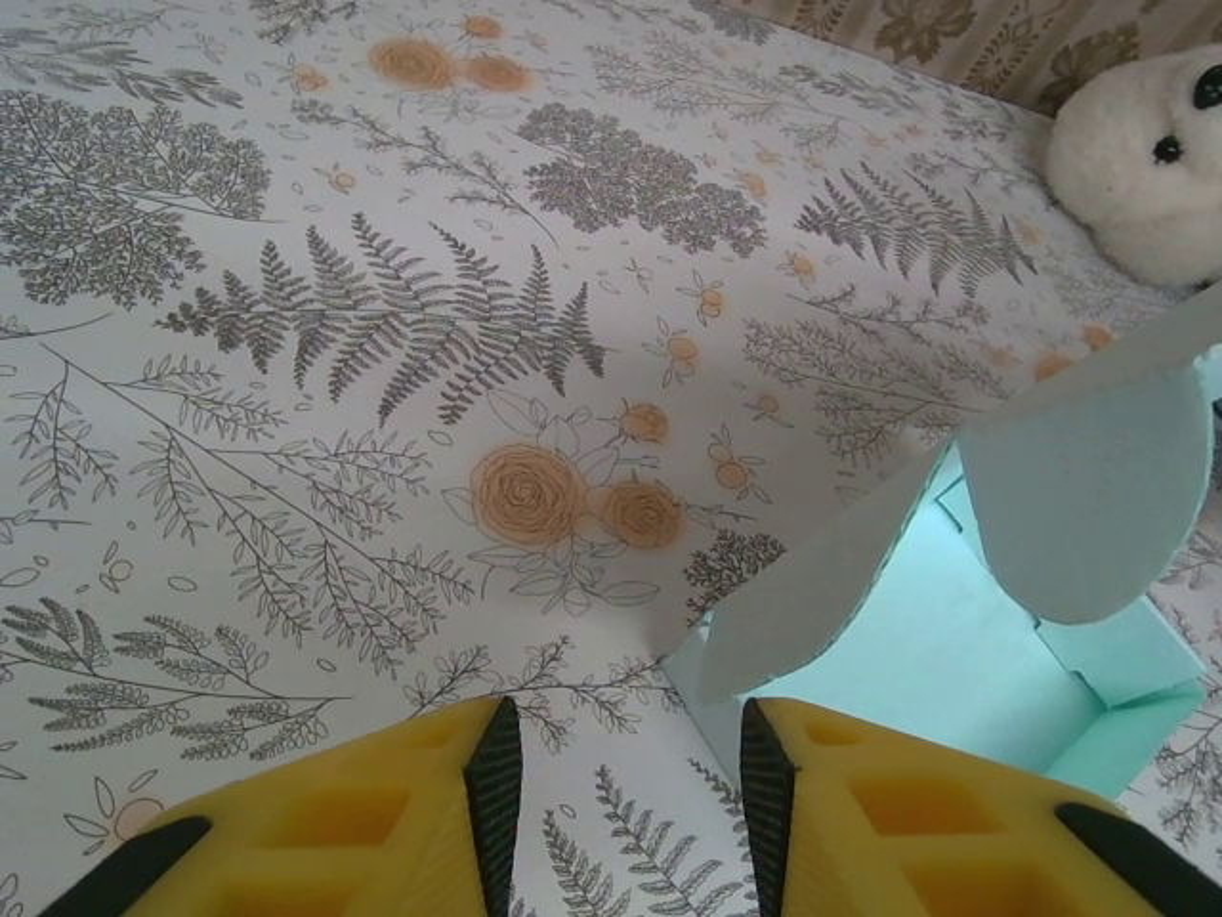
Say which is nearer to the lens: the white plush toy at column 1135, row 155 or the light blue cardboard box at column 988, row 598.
The light blue cardboard box.
